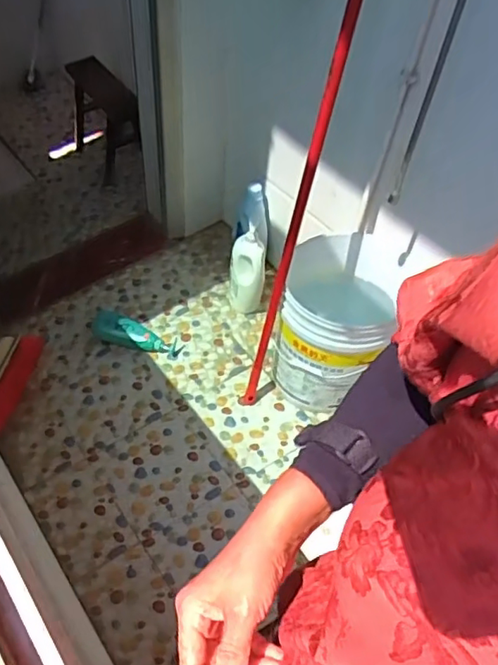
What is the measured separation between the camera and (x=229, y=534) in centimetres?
139.0

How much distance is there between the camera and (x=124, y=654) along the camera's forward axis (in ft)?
3.750

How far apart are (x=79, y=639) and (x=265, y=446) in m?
0.714

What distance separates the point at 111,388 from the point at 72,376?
0.429 ft

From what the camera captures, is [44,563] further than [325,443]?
Yes

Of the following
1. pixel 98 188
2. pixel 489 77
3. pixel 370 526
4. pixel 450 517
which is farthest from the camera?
pixel 98 188

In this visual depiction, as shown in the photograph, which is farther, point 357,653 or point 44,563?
point 44,563

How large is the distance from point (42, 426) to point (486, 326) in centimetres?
148.3

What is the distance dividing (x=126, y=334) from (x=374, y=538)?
1.558m

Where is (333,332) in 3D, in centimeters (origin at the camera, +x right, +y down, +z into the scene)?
(18.4, 2.2, 141.8)

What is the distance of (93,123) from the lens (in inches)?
100.18

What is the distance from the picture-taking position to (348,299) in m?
1.599

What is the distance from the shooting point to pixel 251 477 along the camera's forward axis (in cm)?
149.4

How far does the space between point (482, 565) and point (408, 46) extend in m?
1.243

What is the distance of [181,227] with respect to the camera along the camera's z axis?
216.4 cm

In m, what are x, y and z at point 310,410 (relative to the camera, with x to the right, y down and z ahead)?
(0.160, 0.238, 1.629)

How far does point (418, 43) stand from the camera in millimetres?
1299

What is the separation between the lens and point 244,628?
362 mm

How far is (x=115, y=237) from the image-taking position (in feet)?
6.763

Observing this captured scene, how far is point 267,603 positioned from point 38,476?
1226mm

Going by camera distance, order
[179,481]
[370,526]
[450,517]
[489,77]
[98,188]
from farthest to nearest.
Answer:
[98,188] > [179,481] > [489,77] > [370,526] > [450,517]

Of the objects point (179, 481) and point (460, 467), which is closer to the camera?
point (460, 467)

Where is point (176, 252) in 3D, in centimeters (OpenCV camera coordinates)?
(-27.6, -25.5, 205.6)
